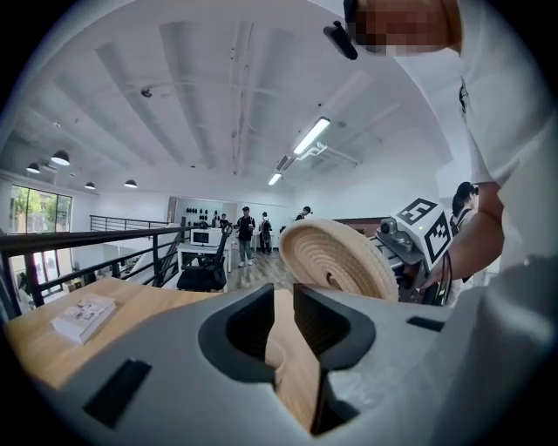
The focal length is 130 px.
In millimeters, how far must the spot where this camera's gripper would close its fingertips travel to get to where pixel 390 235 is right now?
174

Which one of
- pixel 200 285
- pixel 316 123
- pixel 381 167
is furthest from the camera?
pixel 381 167

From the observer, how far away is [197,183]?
5063 millimetres

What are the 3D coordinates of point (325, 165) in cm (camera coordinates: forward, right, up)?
(384.7, 138.7, 169.3)

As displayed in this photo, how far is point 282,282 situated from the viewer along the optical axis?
253.0 centimetres

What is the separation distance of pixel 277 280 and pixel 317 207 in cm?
274.6

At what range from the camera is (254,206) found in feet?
18.855

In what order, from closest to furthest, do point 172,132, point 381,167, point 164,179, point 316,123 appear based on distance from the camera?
point 316,123
point 381,167
point 172,132
point 164,179

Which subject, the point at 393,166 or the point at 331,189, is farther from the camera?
the point at 331,189

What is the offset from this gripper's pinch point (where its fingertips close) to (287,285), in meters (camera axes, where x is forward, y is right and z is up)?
(2.324, 0.109, -1.239)

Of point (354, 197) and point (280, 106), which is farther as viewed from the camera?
point (354, 197)

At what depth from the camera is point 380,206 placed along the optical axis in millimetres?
2292

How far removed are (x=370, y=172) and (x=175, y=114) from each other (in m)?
4.773

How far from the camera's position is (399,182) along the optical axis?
1879 millimetres

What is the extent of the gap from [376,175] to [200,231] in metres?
3.470

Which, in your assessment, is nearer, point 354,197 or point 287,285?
point 287,285

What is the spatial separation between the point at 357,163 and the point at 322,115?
1.399m

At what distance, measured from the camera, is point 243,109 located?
2.075 m

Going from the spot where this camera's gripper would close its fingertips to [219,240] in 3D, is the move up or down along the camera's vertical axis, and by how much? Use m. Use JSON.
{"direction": "down", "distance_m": 0.277}

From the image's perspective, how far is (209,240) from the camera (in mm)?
1891

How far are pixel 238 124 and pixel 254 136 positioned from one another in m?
0.718

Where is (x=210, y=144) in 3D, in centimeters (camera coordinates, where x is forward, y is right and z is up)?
(356.4, -224.9, 241.4)

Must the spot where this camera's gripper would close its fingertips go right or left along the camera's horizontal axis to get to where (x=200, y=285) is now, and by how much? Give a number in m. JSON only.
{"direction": "left", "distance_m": 0.888}

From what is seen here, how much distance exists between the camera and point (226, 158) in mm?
4500

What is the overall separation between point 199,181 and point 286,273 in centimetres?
514.0

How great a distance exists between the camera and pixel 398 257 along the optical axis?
14.2cm

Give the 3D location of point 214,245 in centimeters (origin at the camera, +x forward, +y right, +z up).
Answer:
(190.7, -104.9, -39.7)
